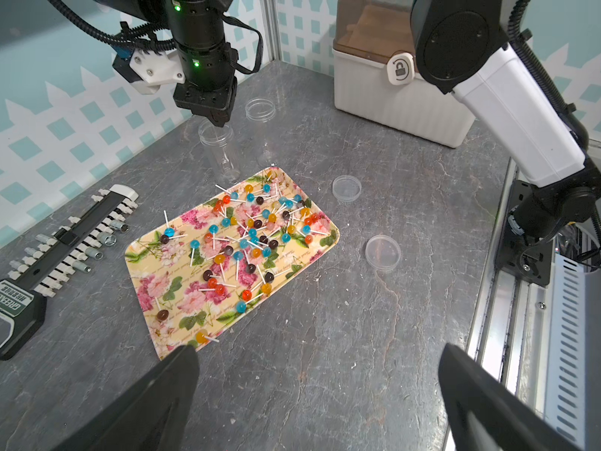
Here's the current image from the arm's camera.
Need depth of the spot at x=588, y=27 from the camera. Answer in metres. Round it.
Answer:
0.43 m
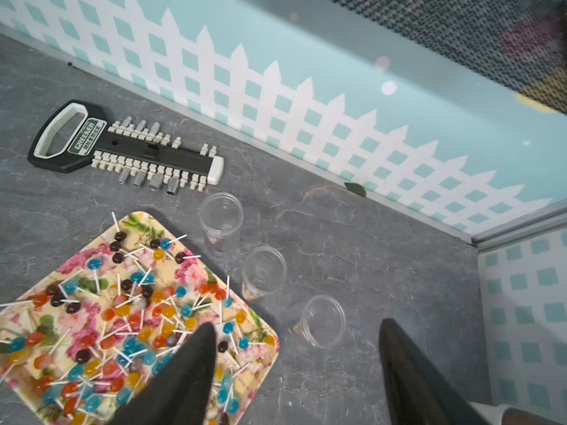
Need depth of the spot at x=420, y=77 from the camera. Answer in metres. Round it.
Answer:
0.34 m
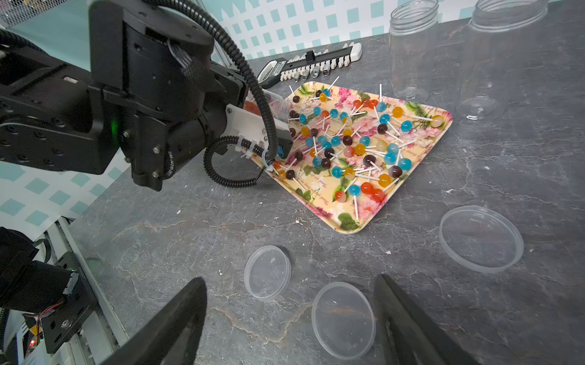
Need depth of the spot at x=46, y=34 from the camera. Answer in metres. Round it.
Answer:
0.47 m
